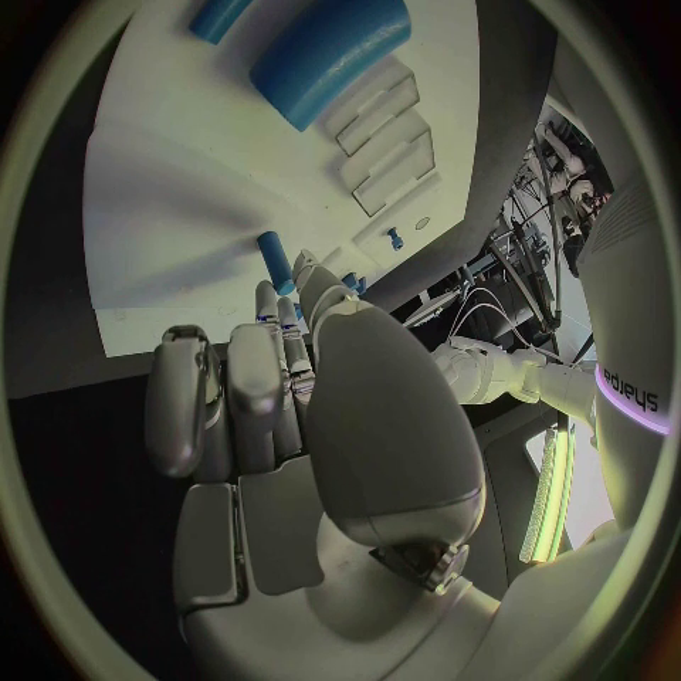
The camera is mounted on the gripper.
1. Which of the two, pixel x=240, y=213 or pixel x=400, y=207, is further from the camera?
Pixel x=400, y=207 is the more distant one.
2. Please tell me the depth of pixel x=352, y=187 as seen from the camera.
11.9 cm, roughly.
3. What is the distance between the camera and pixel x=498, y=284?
About 108.2 cm from the camera.
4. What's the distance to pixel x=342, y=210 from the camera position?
Its depth is about 15.8 cm.
